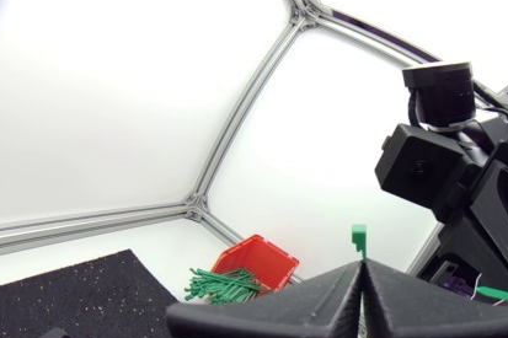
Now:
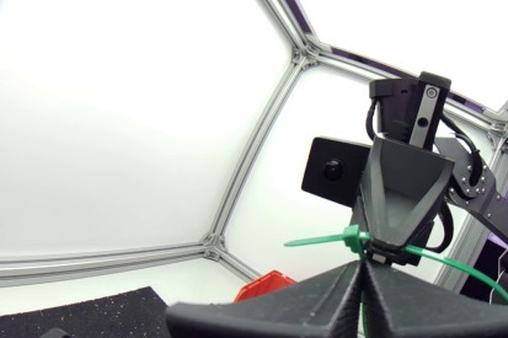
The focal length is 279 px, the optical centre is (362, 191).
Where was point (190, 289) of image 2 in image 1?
[170, 251]
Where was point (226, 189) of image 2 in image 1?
[212, 149]
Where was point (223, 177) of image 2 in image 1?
[209, 136]
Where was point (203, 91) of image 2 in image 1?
[195, 47]
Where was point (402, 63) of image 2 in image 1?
[406, 34]
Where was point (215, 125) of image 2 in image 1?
[205, 83]
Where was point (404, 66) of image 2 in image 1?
[406, 37]
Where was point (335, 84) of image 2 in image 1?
[333, 47]
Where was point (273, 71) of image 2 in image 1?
[270, 30]
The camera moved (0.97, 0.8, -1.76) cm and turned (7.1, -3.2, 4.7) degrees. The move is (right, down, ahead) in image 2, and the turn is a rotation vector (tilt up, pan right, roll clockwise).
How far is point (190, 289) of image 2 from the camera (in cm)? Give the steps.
In image 1: (170, 251)
Lens distortion: too large to triangulate
Depth ~ 58.8 cm
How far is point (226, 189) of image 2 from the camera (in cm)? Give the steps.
In image 1: (212, 149)
Lens distortion: too large to triangulate
Depth ~ 84.6 cm
